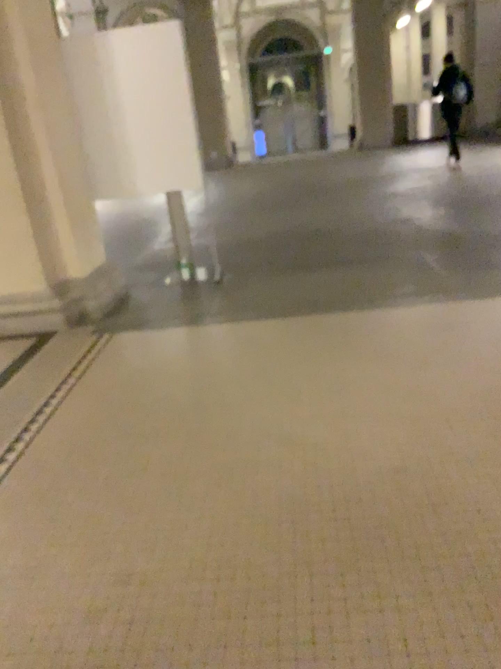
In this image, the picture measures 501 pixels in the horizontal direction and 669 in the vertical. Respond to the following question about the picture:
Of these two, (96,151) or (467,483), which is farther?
(96,151)

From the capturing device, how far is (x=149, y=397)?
2.68 m

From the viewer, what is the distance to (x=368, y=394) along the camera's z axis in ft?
8.09

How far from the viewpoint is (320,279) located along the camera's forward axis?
4.20m

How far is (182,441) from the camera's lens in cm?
229

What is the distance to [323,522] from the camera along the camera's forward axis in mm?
1751

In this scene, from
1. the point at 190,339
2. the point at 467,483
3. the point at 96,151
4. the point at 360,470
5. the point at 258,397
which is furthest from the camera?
the point at 96,151

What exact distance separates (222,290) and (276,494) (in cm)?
249

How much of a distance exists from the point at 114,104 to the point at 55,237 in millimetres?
1219

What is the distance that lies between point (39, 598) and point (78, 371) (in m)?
1.62

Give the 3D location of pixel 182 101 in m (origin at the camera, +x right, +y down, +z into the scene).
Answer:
(-0.52, -1.74, 4.35)

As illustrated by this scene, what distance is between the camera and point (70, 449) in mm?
2330

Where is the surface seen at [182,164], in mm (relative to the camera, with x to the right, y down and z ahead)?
(-532, -1294, 4484)

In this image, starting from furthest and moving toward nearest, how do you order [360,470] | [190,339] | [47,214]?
[47,214]
[190,339]
[360,470]

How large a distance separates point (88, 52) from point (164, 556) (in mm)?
3904

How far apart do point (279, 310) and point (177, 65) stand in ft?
6.87

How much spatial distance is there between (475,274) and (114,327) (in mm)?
2514

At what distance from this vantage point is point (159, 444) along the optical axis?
229 centimetres

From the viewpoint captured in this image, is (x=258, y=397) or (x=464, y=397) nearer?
(x=464, y=397)

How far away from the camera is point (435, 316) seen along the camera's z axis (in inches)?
127

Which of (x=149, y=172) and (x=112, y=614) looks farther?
(x=149, y=172)

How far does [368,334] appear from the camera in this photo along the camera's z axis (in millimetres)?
3080

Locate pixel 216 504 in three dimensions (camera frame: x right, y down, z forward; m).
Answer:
(-0.11, 0.60, 1.89)
